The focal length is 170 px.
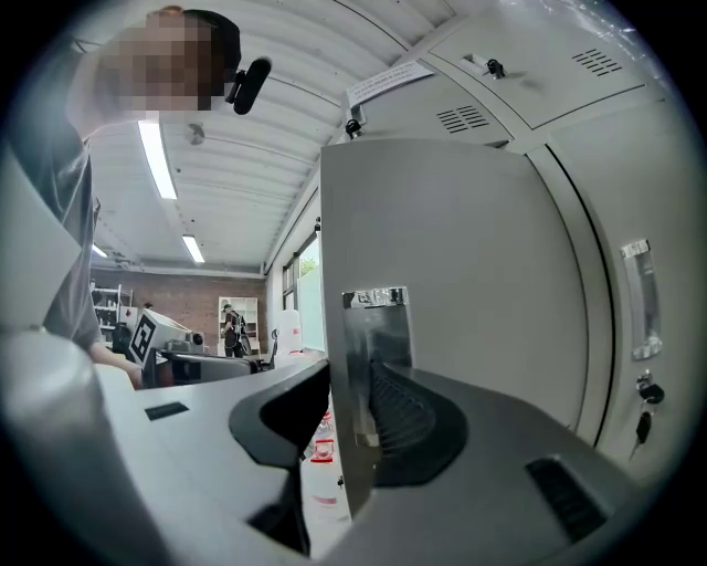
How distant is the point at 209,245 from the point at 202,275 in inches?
45.27

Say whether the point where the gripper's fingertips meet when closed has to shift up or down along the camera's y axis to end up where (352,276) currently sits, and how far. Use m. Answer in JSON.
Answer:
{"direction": "up", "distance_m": 0.055}

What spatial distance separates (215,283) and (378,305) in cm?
509.4

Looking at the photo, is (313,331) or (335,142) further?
(313,331)

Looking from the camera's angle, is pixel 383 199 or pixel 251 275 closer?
pixel 383 199

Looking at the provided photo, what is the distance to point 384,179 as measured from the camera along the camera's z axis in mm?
123

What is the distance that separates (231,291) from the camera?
385.0 centimetres

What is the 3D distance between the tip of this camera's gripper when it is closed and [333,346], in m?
0.010

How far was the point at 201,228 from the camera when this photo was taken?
235.6 centimetres

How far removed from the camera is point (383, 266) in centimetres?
11.5

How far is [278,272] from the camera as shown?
3923 millimetres

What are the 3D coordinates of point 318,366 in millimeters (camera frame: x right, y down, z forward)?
(-22, 54, 96)

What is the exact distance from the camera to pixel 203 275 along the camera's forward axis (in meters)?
3.524

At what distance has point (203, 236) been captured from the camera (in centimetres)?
258.3

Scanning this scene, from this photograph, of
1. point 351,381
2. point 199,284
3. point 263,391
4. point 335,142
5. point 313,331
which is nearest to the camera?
point 263,391

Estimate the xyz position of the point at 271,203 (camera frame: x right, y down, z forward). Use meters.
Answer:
(-1.250, -1.147, 2.250)

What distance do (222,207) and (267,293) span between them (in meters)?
2.603

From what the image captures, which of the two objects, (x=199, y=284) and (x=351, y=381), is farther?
(x=199, y=284)

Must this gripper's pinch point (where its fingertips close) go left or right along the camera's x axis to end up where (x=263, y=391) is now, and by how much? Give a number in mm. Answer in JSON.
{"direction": "left", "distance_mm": 30}

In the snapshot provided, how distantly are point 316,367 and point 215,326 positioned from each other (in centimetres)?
495.9

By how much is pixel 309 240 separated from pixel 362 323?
295.0 centimetres

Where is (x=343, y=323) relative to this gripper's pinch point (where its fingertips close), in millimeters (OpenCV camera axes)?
(0, -23, 4)

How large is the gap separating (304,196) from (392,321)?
7.382ft

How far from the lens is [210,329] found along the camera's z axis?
3.348 metres

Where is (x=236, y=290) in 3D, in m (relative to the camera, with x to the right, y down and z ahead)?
(-3.138, 0.288, 3.942)

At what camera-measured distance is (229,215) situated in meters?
2.236

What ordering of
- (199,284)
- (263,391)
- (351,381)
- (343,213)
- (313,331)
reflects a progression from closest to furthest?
(263,391) < (351,381) < (343,213) < (313,331) < (199,284)
